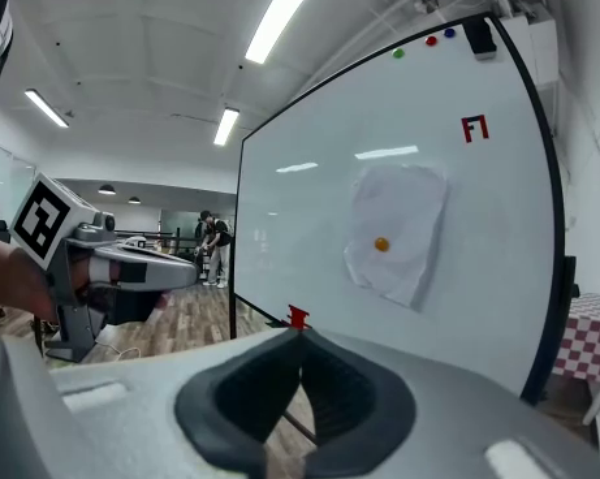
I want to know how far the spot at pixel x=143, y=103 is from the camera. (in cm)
Roughly 280.9 cm.
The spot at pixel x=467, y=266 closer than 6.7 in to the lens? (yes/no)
no
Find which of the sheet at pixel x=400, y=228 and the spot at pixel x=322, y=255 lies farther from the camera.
The spot at pixel x=322, y=255 is further.
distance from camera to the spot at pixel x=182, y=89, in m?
Maybe 2.674 m.
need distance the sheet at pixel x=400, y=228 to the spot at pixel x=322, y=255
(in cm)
About 25.0 cm, straight-line.
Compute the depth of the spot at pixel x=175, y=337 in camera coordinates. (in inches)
Roughly 74.2 in.
